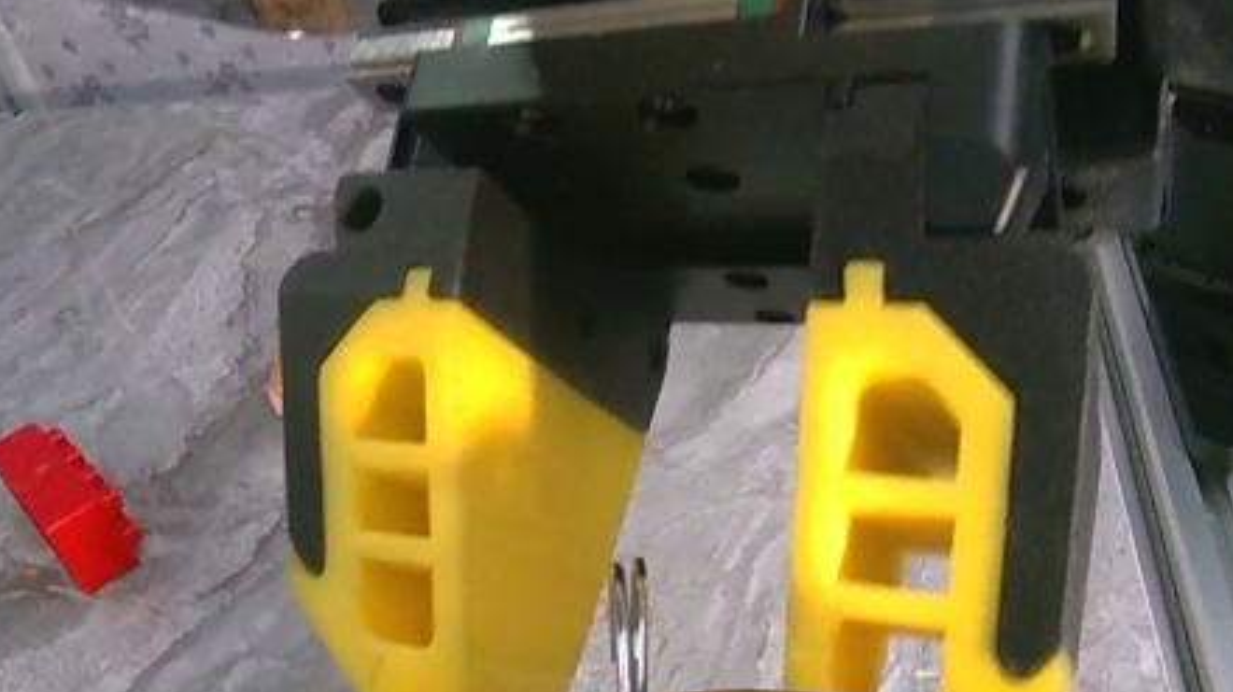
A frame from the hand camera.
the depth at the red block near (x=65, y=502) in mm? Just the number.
350
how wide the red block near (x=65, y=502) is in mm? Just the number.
27
